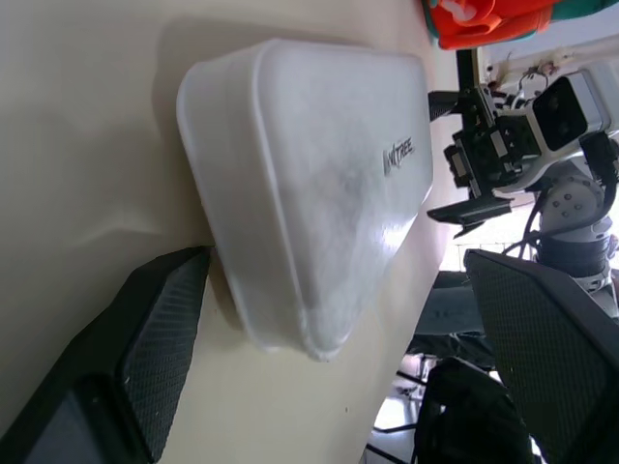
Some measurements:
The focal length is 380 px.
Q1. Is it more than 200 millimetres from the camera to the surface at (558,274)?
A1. No.

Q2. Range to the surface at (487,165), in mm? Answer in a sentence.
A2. The camera is 259 millimetres from the surface at (487,165).

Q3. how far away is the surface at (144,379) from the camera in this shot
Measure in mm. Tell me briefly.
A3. Roughly 63 millimetres from the viewpoint.

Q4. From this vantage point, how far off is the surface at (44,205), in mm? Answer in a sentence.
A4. It's about 68 millimetres away.

